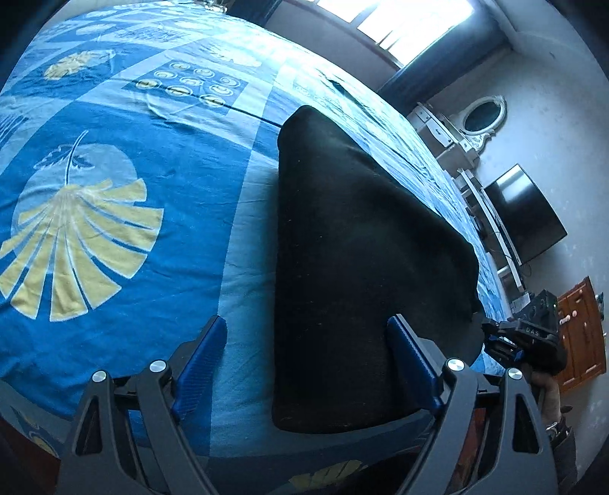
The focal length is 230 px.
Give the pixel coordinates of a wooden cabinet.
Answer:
[582,335]

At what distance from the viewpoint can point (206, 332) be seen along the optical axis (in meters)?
0.093

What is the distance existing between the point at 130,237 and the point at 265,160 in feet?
0.470

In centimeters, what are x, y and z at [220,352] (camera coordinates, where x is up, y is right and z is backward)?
(-4.8, -4.2, -10.1)

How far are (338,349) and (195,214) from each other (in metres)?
0.117

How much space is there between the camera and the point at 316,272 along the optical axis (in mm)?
118

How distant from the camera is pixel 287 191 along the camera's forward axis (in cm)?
15.0

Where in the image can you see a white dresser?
(453, 132)

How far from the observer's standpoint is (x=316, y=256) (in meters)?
0.122

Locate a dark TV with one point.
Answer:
[525,213]

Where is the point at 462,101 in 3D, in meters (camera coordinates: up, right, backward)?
(2.005, 2.047, -2.020)

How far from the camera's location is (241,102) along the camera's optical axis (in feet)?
0.799

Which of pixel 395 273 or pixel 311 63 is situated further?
pixel 311 63

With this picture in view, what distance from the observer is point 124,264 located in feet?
0.316

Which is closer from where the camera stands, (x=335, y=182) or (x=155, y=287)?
(x=155, y=287)

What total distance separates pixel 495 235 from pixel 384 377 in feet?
6.586

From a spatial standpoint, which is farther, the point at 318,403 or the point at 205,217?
the point at 205,217

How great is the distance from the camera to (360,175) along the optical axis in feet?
0.531

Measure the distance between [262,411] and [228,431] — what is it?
0.022 metres

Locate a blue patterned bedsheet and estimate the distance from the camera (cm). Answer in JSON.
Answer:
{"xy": [133, 160], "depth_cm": 12.4}

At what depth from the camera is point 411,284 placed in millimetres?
143
